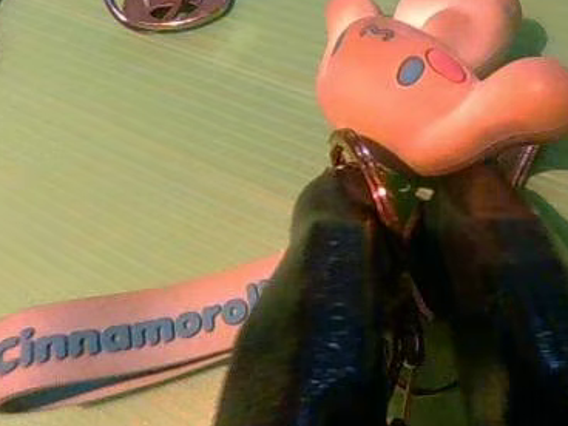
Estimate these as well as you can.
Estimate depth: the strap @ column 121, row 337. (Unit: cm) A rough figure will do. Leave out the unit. 11
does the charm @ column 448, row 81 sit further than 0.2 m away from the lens No.
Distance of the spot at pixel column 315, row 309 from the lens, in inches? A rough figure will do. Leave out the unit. 3
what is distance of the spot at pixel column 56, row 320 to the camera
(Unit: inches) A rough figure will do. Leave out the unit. 4
